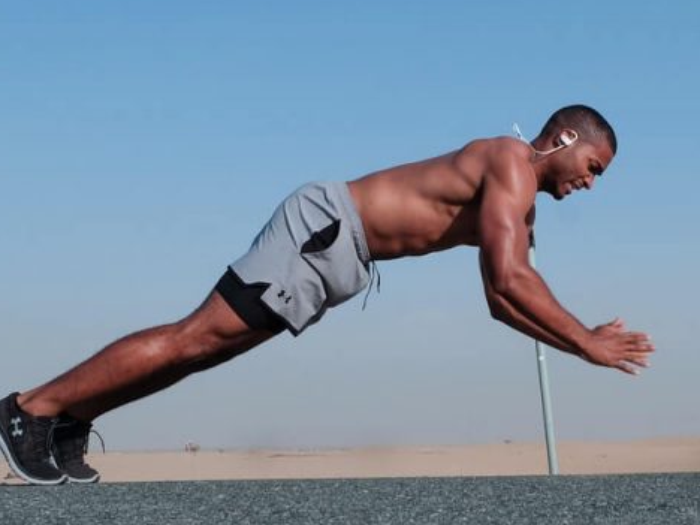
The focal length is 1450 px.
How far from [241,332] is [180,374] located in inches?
12.0

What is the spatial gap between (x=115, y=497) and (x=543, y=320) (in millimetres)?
1647

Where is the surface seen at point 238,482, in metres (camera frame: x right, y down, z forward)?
(-0.45, 0.90, 6.09)

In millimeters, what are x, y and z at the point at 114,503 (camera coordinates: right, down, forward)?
(-795, 817, 5064)

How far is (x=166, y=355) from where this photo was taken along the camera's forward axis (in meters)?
5.54

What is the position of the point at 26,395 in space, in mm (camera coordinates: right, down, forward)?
(-1263, 520, 5862)

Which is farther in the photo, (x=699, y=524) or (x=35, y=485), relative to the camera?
(x=35, y=485)

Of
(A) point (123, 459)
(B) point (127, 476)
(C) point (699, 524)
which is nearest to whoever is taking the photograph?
(C) point (699, 524)

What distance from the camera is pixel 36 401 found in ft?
19.1

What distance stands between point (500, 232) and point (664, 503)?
111cm

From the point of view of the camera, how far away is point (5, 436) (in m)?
5.86

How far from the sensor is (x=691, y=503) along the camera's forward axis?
491 cm

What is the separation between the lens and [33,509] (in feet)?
16.3

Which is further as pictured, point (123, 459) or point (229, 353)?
point (123, 459)

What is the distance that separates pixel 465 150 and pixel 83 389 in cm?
173

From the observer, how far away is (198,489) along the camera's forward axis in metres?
5.59

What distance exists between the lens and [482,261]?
519cm

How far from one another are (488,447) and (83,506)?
1775 centimetres

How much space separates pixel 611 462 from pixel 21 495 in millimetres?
15373

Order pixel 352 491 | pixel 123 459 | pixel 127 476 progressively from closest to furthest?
pixel 352 491
pixel 127 476
pixel 123 459

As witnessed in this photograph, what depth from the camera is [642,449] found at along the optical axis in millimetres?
23587

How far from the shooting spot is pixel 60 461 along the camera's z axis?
5952 mm

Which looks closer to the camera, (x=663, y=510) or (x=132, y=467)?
(x=663, y=510)
